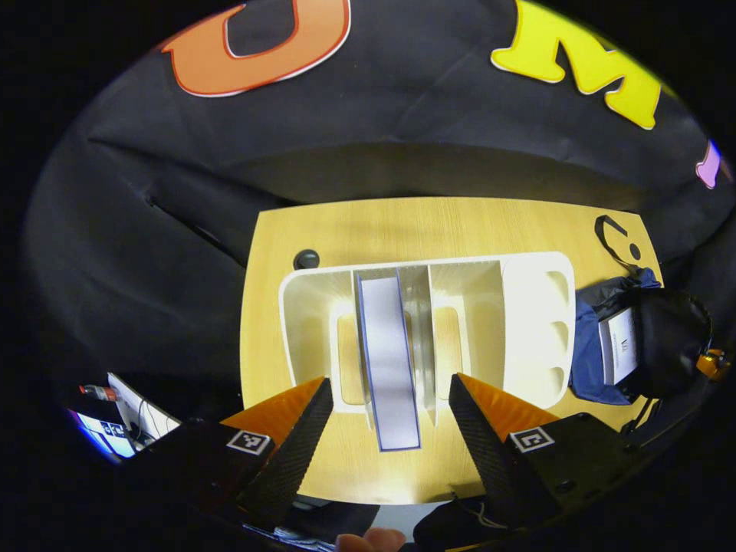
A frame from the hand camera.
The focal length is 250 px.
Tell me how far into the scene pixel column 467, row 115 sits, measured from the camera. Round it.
29 cm
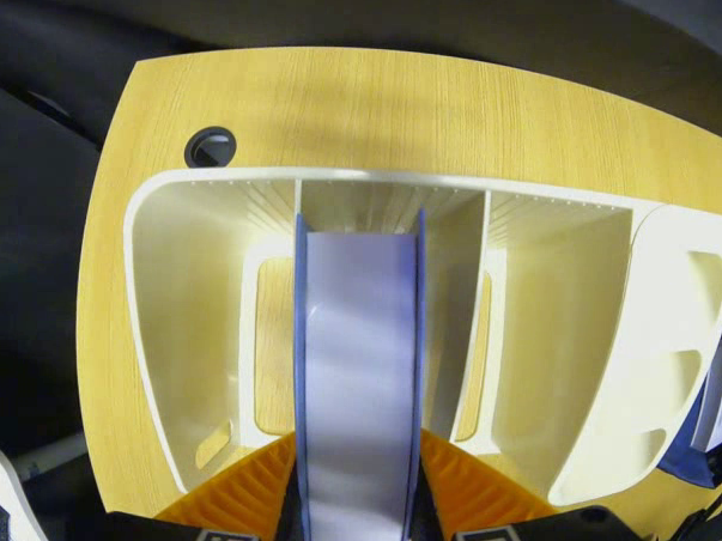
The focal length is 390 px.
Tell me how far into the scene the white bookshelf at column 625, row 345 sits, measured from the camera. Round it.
18 cm
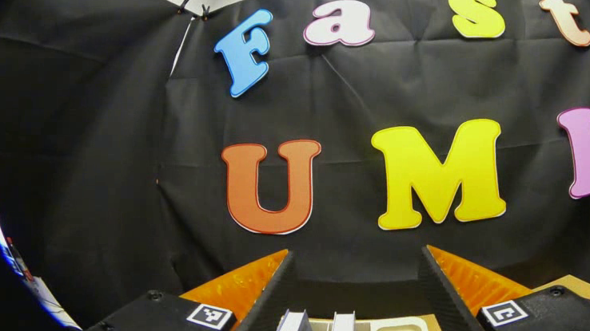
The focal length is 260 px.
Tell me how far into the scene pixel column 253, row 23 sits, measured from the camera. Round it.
97 cm
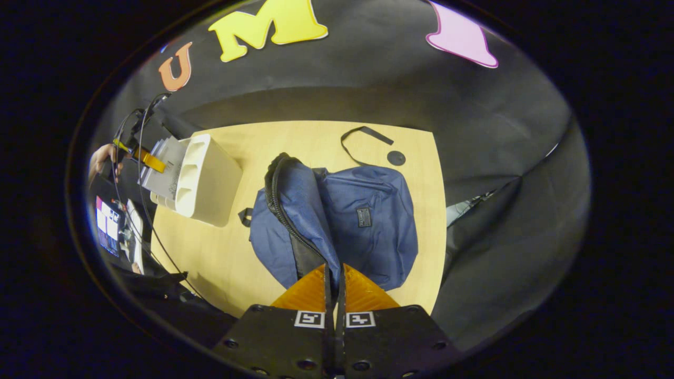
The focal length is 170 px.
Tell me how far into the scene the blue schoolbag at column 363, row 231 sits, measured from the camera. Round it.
36 cm
